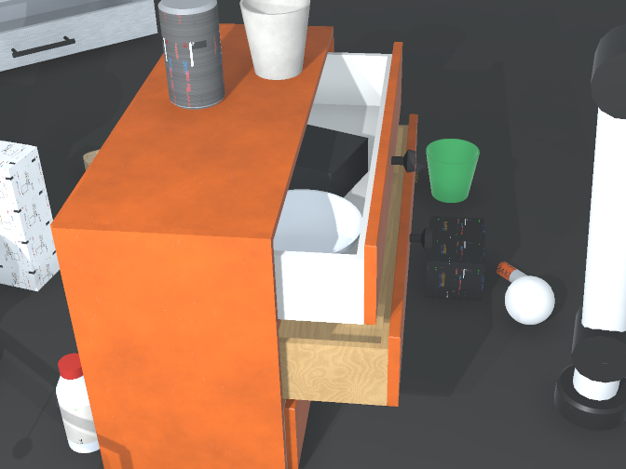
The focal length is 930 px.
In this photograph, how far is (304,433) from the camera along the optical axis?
3.584ft

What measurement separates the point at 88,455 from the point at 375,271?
1.473ft

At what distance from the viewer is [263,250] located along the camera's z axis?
0.87 metres

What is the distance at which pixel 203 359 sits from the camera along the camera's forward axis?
0.95 m

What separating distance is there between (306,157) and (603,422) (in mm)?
471

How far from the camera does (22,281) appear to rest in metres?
1.36

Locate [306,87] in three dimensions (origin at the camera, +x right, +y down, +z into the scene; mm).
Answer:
(-9, -180, 1131)

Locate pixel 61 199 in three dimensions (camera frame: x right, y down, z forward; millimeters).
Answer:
(-428, -59, 1579)

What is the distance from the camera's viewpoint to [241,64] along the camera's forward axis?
3.910 feet

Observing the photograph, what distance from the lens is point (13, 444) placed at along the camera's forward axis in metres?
1.11

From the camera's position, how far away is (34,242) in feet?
4.38

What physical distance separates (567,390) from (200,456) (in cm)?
44.4

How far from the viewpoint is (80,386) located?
41.41 inches

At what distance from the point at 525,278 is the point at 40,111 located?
3.542ft

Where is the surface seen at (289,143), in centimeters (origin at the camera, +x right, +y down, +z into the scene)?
(-2.6, -9.9, 101.2)

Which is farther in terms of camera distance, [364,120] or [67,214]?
[364,120]

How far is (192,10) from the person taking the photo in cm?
101.9

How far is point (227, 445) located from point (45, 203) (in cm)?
51.6

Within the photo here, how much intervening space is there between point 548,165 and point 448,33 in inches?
24.66

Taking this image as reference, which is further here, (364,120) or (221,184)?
(364,120)
